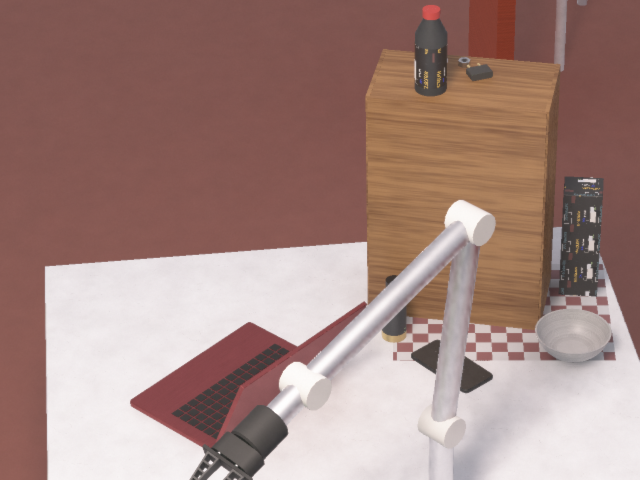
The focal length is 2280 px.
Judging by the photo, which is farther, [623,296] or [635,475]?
[623,296]

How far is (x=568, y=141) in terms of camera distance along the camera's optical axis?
5.84 meters

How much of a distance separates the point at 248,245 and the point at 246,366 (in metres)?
1.46

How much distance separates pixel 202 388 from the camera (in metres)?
3.98

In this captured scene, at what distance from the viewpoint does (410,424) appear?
3.91 metres

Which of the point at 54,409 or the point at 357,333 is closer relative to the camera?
the point at 357,333

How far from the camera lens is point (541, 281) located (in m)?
4.07

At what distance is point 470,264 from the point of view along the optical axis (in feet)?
11.39

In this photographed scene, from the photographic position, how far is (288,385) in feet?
10.85

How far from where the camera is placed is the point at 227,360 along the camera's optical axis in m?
4.05

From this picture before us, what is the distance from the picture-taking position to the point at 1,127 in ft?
19.51

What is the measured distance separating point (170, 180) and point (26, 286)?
548mm

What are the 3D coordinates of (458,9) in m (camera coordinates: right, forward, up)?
(0.390, 6.429, 0.649)

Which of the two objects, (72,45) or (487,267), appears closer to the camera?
(487,267)

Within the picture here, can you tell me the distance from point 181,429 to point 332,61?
2.46 meters

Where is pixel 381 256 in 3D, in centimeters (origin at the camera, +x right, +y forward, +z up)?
(11.1, 410.3, -3.0)

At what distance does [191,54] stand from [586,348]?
2432 millimetres
